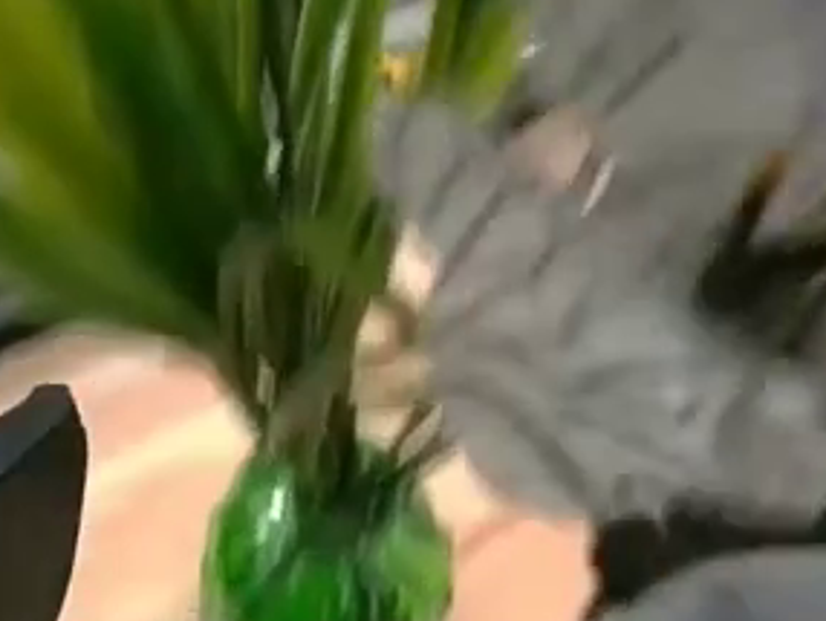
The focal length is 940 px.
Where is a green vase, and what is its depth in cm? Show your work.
Position in the image: (327, 573)
Opposite edges: (206, 548), (447, 592)
Span in the image = sqrt((447 - 206)^2 + (592 - 548)^2) = 245 px
Real span: about 5.9 cm
Depth = focal length * real span / span in the image = 940 * 5.9 / 245 = 22.6 cm
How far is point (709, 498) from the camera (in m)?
0.094
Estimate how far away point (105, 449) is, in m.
0.296
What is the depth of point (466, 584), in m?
0.275
